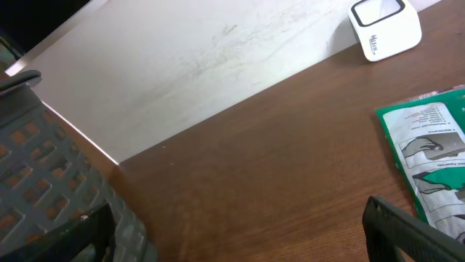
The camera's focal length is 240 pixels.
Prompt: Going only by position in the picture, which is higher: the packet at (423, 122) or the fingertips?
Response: the packet at (423, 122)

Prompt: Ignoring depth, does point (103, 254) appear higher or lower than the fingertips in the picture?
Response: lower

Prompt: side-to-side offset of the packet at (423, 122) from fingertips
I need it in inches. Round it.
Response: 8 inches to the right

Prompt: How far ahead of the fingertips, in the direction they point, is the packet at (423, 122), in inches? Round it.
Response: 7 inches

